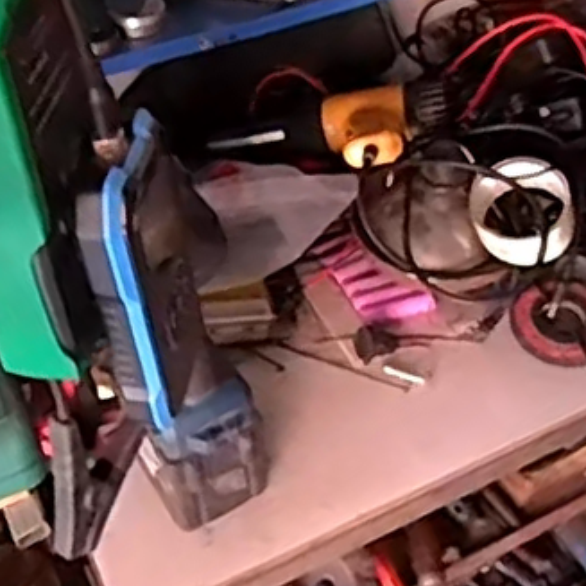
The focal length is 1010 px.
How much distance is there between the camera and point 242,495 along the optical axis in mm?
752

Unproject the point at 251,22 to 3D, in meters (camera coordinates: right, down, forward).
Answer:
(-0.036, -0.237, 0.865)

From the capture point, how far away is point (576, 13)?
1.120m

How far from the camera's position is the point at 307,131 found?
97.4 cm

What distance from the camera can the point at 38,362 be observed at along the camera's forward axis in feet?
1.485

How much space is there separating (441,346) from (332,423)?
0.124m

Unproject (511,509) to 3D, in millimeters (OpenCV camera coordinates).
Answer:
(209, 205, 989)

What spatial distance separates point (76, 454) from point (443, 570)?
1.501ft

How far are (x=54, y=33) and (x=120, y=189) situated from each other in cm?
6.8

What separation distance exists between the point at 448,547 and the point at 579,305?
25.1cm

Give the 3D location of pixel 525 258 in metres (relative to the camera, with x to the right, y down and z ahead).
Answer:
(0.190, -0.029, 0.821)

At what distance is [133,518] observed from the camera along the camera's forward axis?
73.9cm

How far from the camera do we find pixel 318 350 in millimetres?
884

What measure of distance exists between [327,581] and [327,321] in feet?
0.744

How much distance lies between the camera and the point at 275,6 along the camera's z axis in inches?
34.48

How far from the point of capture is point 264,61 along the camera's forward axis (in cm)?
102.7

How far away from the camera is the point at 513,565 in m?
1.144

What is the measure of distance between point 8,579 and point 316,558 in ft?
0.980
